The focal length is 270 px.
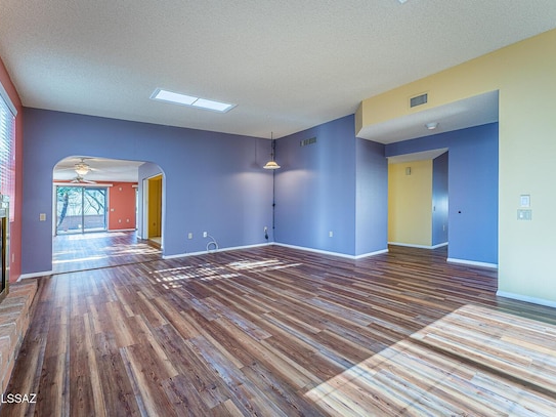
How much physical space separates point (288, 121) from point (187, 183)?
2.81 m

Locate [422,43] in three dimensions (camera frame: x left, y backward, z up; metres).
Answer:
(-1.72, -3.19, 1.96)

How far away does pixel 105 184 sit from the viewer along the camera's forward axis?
13964 millimetres

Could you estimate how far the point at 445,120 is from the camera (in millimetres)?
4688

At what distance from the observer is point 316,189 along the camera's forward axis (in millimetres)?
6775

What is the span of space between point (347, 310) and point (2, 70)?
5.18 meters

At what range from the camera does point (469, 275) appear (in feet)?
15.0

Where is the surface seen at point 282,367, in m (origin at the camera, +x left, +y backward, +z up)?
(-0.03, -2.07, -1.22)

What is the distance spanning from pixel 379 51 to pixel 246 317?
357cm

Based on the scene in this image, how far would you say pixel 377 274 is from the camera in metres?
4.69

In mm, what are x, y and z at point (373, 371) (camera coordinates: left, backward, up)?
(-709, -1999, -1210)

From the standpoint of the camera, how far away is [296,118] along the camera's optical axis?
238 inches

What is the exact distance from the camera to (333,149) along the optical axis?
20.8 ft

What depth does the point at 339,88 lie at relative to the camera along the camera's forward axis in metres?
4.47

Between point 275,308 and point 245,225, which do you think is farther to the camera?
point 245,225

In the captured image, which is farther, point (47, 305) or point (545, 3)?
point (47, 305)

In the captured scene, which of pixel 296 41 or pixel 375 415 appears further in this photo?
pixel 296 41

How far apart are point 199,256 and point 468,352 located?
5411 millimetres

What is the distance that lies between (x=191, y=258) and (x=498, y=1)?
6.27 meters

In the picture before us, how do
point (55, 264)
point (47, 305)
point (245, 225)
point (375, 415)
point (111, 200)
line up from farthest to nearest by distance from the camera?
point (111, 200) > point (245, 225) > point (55, 264) > point (47, 305) > point (375, 415)

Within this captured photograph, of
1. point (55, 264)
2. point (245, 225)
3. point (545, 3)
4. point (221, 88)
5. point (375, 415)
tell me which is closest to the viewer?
point (375, 415)

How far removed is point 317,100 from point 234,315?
12.9 feet

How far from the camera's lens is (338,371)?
2.01m
